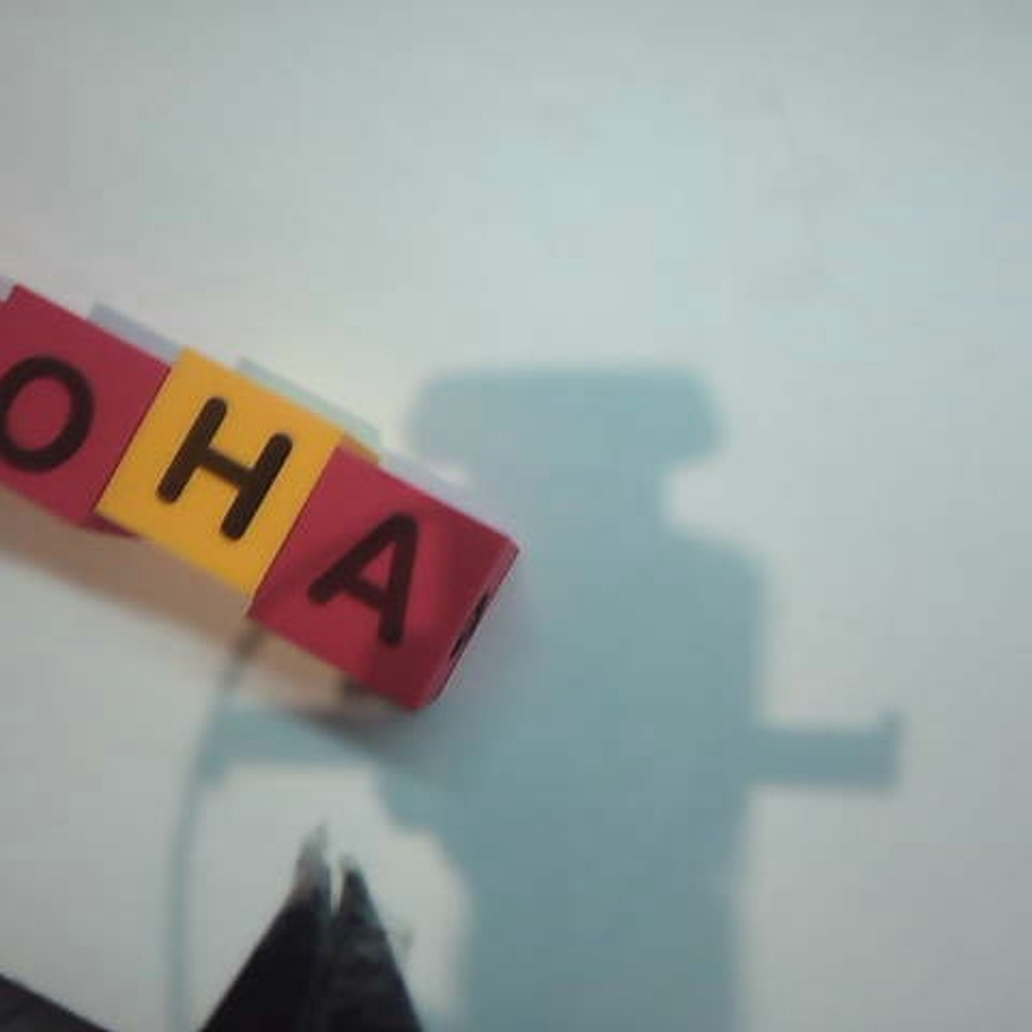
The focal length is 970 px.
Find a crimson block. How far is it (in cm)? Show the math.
Position in the image: (56, 392)
Opposite edges: (13, 488), (97, 328)
Size in the image = √((97 − 13)² + (488 − 328)²) = 181 px
Physical size ≈ 4.8 cm
Distance from the camera = focal length × physical size / size in the image = 970 × 4.8 / 181 = 25.7 cm
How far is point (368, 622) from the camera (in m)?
0.243
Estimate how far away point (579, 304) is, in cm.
29.3
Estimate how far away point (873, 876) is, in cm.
27.1
